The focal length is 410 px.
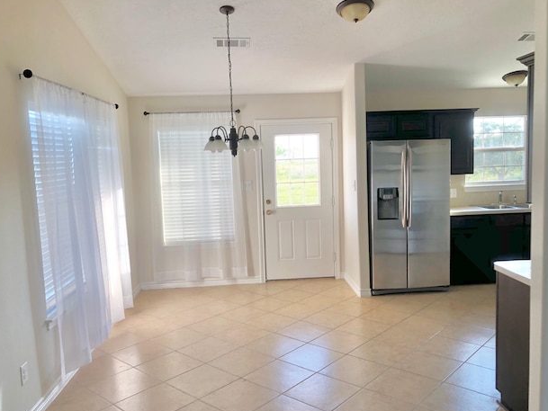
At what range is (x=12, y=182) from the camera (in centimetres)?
238

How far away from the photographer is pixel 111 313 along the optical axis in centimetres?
375

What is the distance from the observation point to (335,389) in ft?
8.80

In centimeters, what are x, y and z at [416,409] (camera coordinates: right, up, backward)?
(86, -123, -242)

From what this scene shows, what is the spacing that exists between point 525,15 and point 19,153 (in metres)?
4.10

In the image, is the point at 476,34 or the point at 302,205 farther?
the point at 302,205

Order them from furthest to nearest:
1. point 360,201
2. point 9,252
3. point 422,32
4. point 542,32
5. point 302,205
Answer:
point 302,205, point 360,201, point 422,32, point 9,252, point 542,32

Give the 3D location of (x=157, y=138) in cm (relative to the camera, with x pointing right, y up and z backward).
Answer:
(-143, 83, -501)

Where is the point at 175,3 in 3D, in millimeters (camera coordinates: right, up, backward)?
(-751, 1552, -3122)

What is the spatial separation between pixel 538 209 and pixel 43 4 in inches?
131

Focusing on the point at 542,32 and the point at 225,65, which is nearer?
the point at 542,32

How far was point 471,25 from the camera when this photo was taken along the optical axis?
366 centimetres

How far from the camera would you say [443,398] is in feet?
8.29

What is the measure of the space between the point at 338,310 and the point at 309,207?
5.10 ft

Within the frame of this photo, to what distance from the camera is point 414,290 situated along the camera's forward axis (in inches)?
185

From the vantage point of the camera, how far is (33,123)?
264 centimetres

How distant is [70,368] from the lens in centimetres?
292

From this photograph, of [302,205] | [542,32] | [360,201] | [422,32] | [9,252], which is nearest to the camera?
[542,32]

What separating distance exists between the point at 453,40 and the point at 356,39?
969 mm

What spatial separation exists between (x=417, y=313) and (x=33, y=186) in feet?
11.6

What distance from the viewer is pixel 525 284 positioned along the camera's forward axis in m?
2.15

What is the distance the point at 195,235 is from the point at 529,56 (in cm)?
389

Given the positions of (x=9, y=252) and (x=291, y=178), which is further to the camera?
(x=291, y=178)
